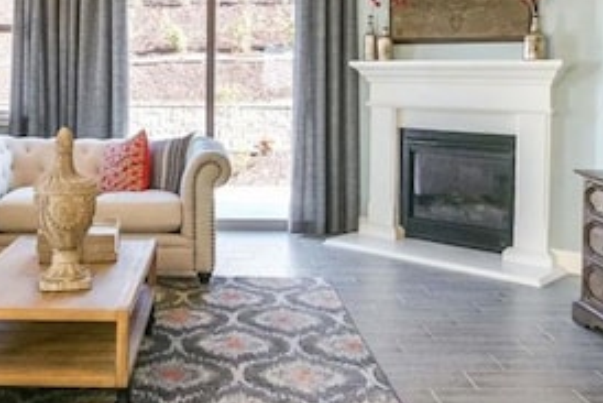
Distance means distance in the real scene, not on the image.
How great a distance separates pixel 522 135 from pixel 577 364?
6.28 ft

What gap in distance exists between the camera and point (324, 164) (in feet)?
18.3

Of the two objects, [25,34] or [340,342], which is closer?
[340,342]

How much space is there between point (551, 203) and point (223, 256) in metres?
2.26

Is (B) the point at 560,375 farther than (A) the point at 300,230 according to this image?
No

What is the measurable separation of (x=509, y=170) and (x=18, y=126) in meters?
3.66

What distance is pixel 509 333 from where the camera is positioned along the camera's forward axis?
3.74 meters

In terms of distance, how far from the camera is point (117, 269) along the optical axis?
2950mm

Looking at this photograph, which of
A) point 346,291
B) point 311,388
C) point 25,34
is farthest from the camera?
point 25,34

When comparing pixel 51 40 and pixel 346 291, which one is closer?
pixel 346 291

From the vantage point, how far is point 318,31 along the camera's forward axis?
540 cm

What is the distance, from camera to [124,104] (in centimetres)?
524

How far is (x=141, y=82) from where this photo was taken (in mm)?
5559

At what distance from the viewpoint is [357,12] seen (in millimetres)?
5466

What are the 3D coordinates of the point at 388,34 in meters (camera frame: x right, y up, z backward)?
(0.67, 1.32, -5.35)

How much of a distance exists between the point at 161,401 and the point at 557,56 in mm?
3498

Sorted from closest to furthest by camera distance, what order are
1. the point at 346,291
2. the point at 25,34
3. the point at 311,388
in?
the point at 311,388
the point at 346,291
the point at 25,34

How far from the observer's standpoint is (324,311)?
3.87 metres

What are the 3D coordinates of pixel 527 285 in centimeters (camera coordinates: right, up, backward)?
(138, -49, -459)

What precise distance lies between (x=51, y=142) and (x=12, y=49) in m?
0.96

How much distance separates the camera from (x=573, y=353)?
352 centimetres

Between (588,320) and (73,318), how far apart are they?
2.66m

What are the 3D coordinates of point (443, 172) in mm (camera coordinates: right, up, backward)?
(1040, 240, -5311)
